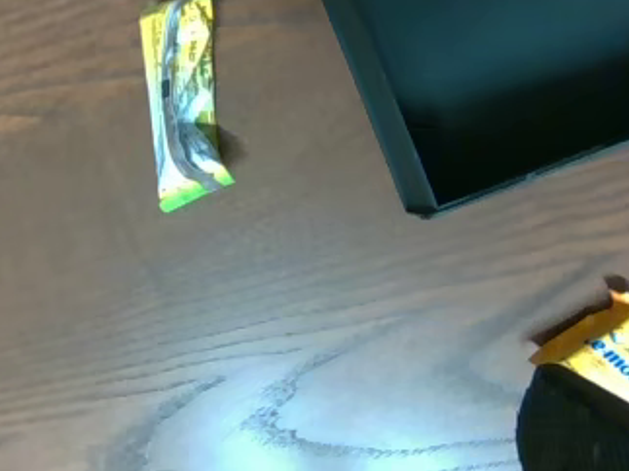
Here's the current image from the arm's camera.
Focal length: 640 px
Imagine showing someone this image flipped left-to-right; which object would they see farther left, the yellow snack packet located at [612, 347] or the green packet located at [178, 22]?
The yellow snack packet.

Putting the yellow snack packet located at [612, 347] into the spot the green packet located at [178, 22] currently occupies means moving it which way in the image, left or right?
Left.

